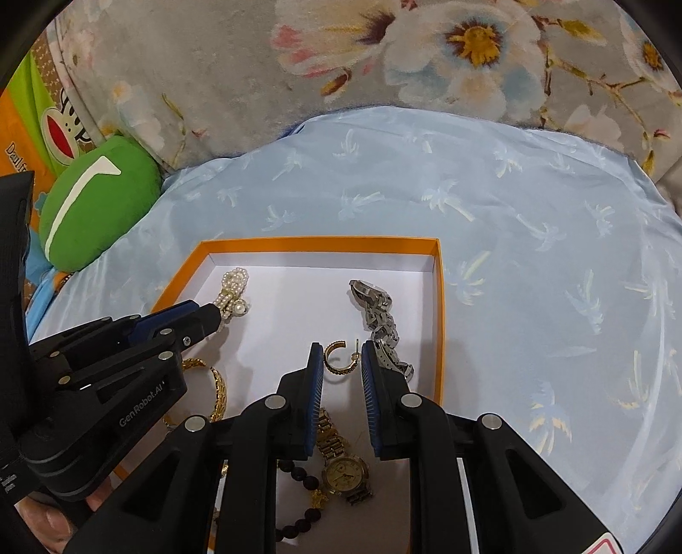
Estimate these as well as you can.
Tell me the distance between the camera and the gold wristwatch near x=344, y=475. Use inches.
Around 4.0 in.
